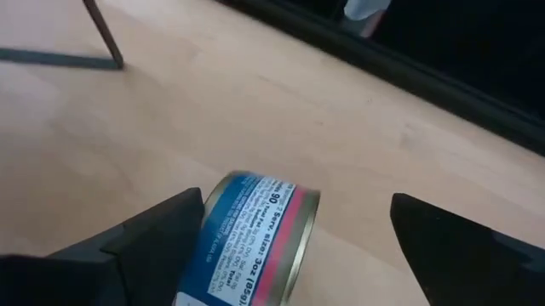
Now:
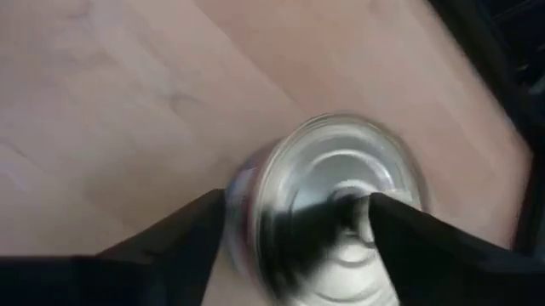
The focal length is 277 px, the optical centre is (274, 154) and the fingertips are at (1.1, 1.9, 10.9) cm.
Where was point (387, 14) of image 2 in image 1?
[421, 141]
